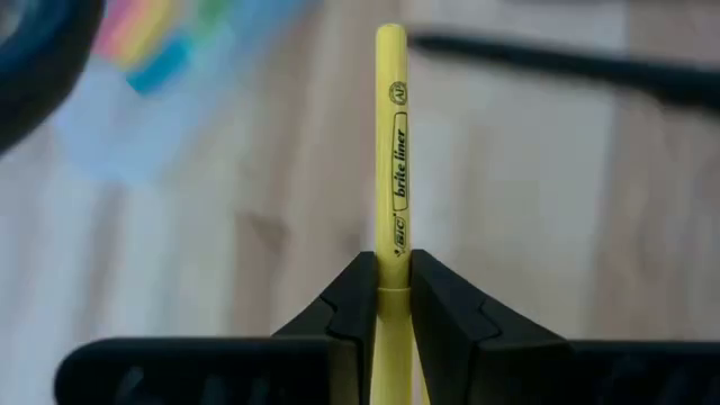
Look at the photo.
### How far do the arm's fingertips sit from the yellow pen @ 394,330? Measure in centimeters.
1.9cm

